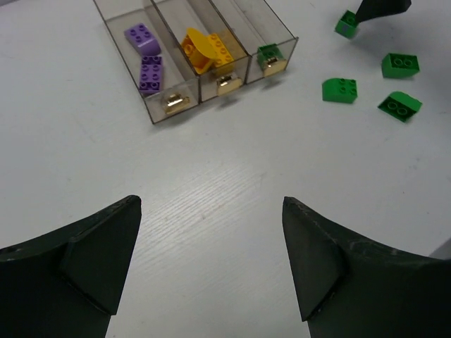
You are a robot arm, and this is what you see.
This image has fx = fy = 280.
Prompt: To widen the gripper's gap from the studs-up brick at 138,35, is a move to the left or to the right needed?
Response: right

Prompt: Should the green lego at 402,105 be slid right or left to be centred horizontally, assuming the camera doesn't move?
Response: left

